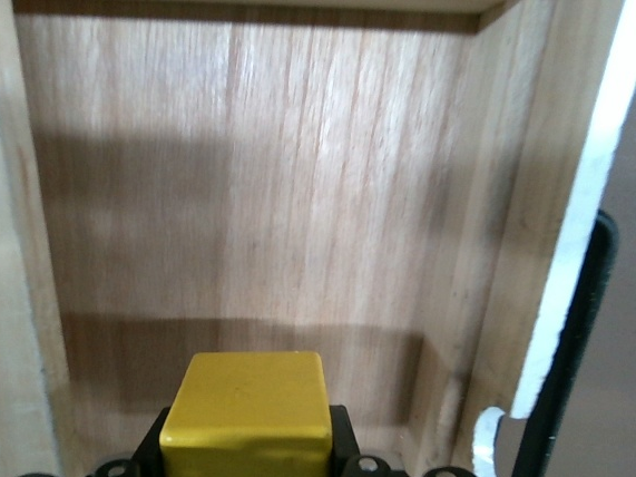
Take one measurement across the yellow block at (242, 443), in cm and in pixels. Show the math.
Actual size ≈ 4.8 cm
Edges: (159, 443), (332, 443)
Size in pixels = 332 - 159 = 173 px
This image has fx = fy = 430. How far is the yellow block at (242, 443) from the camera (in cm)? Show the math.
Distance = focal length * actual size / size in pixels = 430 * 4.8 / 173 = 11.9 cm
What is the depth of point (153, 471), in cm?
12.1
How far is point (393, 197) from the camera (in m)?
0.184
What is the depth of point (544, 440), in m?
0.189
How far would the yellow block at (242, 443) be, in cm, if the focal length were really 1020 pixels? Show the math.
Distance = focal length * actual size / size in pixels = 1020 * 4.8 / 173 = 28.3 cm
